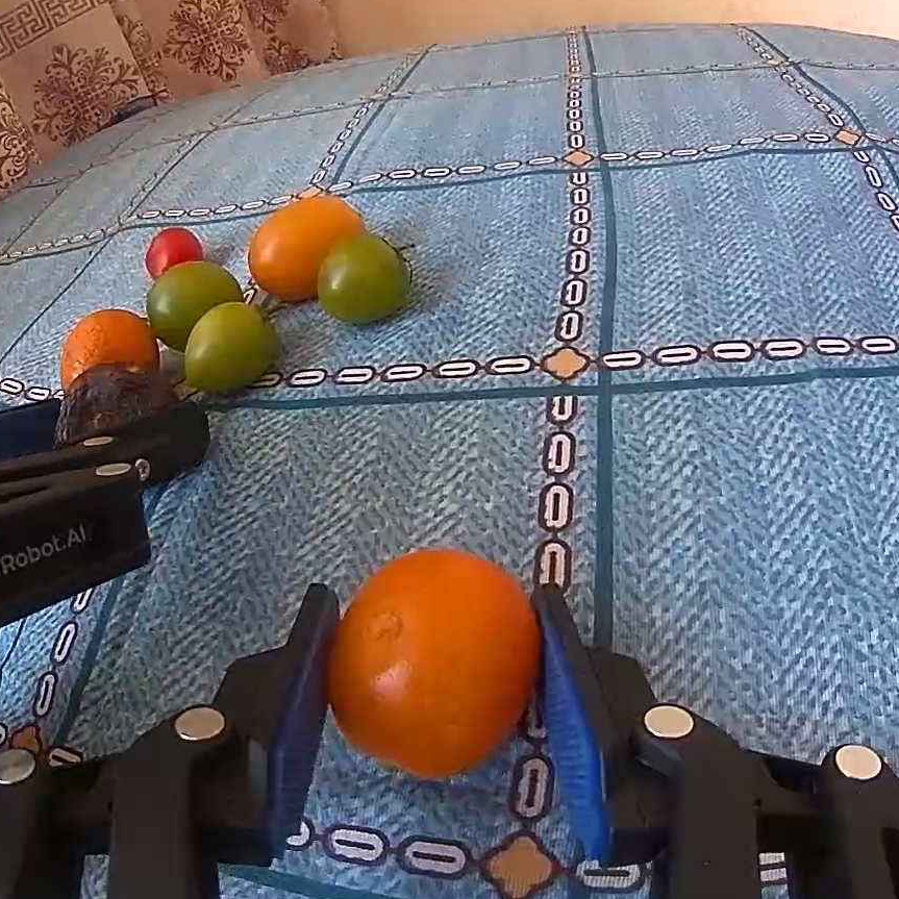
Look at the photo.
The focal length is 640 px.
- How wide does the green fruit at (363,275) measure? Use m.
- 0.031 metres
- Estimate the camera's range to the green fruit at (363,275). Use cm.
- 20.7 centimetres
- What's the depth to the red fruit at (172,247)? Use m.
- 0.265 metres
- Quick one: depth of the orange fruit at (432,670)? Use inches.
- 3.9 inches
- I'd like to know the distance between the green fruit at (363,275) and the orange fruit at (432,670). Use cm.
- 14.4 centimetres
